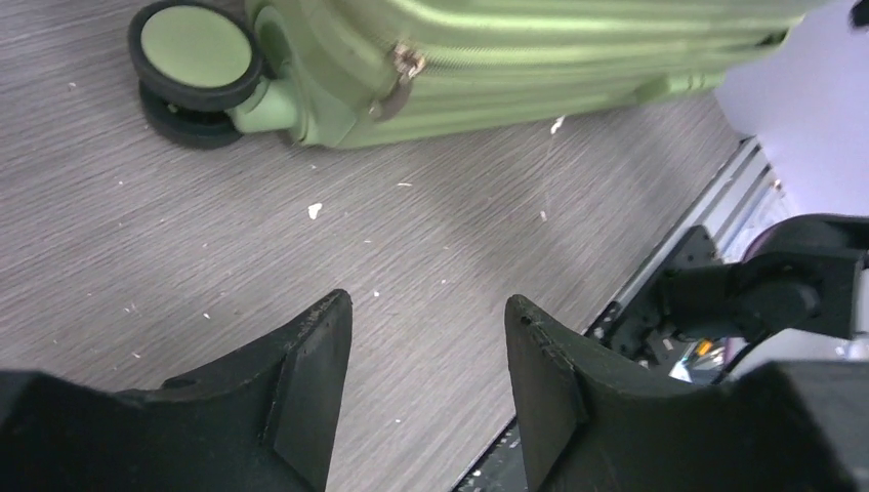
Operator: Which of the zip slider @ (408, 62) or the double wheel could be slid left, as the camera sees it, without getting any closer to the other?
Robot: the double wheel
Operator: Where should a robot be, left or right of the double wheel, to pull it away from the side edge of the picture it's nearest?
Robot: right
